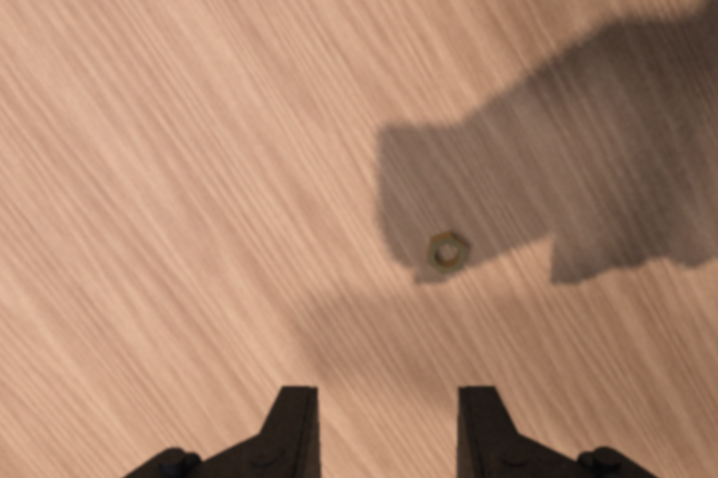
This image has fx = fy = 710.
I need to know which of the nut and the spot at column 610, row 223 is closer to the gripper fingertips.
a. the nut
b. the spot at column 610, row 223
a
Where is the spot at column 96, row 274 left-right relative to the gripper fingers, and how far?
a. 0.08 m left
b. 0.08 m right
a
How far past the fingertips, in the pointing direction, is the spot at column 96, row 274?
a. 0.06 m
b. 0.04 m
a
